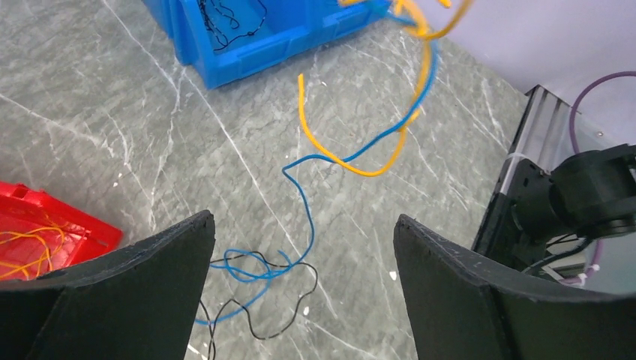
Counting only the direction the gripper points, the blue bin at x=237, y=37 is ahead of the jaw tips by 33.8 cm.
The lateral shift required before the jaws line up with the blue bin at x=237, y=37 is 10.4 cm left.
